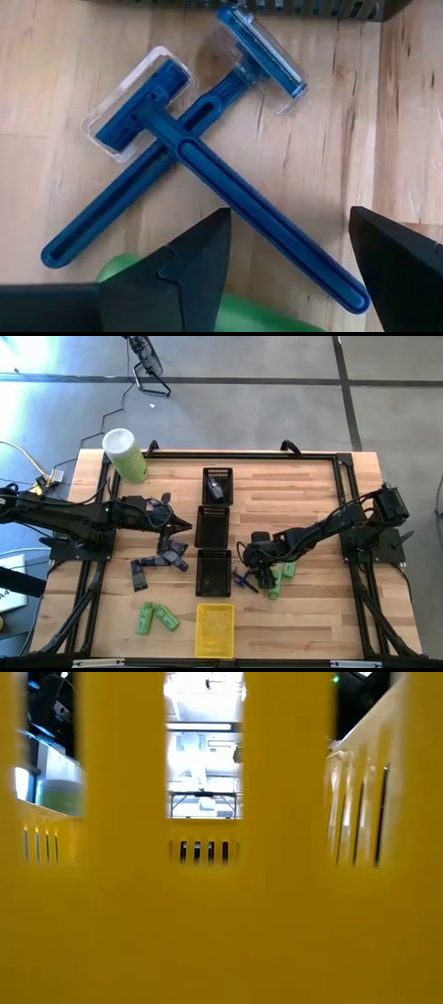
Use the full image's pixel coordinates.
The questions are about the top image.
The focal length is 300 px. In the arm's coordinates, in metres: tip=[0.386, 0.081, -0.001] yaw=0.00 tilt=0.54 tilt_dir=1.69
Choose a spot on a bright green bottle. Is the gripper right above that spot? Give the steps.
Bright green bottle: at (242, 309)
Going straight down, the gripper lands at: (296, 217)
Offset right in the image ≈ -0.019 m
Offset up in the image ≈ -0.030 m
Image right, in the arm's axes = (cos(yaw), sin(yaw)) = (cos(0.00), sin(0.00)) = (1.000, 0.000)
Image up, in the arm's axes = (-sin(yaw), cos(yaw)) = (0.000, 1.000)
Move = offset right · image right + offset up · image up = -0.019 · (1.000, 0.000) + (-0.030) · (0.000, 1.000) = (-0.019, -0.030) m
New position = tip + move = (0.386, 0.081) + (-0.019, -0.030) = (0.367, 0.051) m
Distance to move = √((-0.019)² + (-0.030)²) = 0.036 m
Lined up (within 0.02 m)? 0.036 ≥ 0.02, so no
